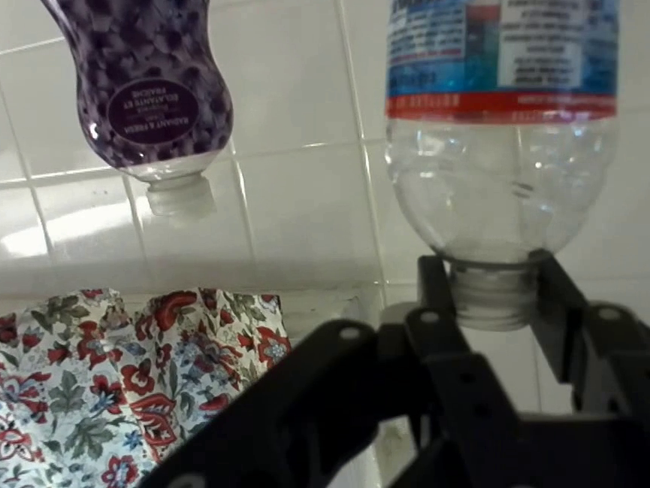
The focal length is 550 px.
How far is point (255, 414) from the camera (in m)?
0.09
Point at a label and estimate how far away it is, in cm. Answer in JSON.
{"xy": [503, 19], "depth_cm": 12.8}
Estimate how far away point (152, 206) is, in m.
0.27
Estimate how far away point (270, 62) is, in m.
0.40
